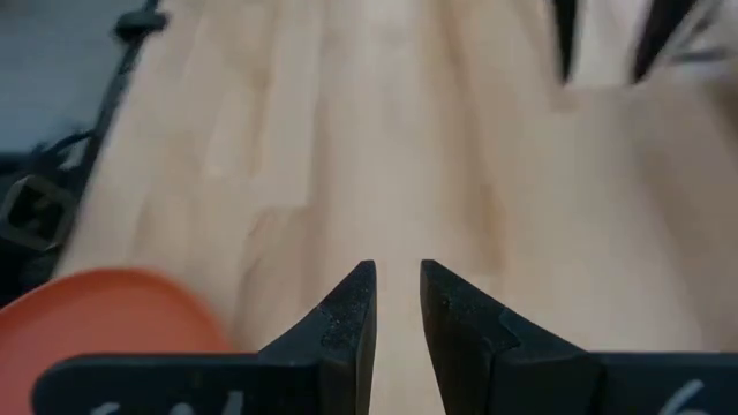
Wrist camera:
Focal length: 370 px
Depth estimate for point [190, 338], please. Reply in plain English. Answer: That's 23.0 centimeters.
point [596, 331] or point [107, 137] nearer to camera
Reply in plain English. Answer: I'd say point [596, 331].
Point [733, 342] to point [190, 338], how far? Reply in plain English. Answer: Roughly 33.1 centimeters in a straight line.
Is point [445, 31] at a shallower depth than point [594, 314]? Answer: No.
